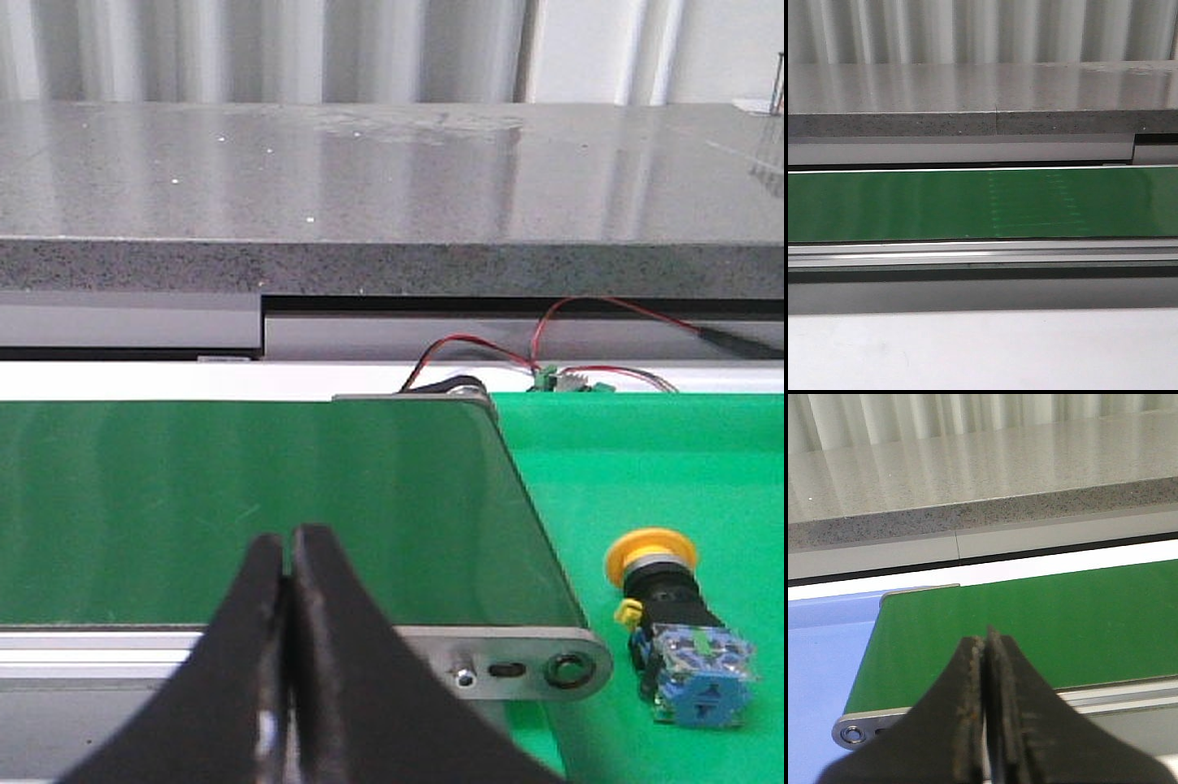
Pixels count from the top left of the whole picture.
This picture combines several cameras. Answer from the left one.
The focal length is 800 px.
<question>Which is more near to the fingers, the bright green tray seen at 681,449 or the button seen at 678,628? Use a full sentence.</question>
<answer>Comparing distances from the fingertips to the bright green tray seen at 681,449 and to the button seen at 678,628, the shorter one belongs to the button.</answer>
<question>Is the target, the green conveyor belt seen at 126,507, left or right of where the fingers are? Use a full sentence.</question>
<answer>From the hand's current position, the green conveyor belt seen at 126,507 is to the left.</answer>
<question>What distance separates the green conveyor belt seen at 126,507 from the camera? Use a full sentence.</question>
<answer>Seen from the camera, the green conveyor belt seen at 126,507 lies at a depth of 32 centimeters.</answer>
